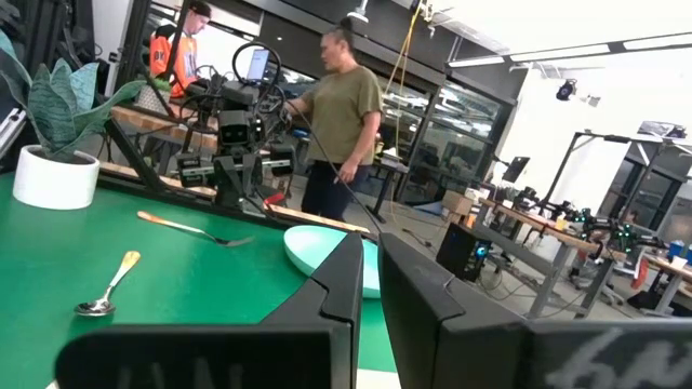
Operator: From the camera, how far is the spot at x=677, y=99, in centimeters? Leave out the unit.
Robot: 355.7
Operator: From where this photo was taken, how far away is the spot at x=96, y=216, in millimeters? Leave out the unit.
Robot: 527
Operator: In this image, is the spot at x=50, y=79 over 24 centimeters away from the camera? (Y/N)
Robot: Y
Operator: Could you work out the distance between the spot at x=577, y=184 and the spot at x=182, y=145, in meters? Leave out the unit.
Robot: 4.175
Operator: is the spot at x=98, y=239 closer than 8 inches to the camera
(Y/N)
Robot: N
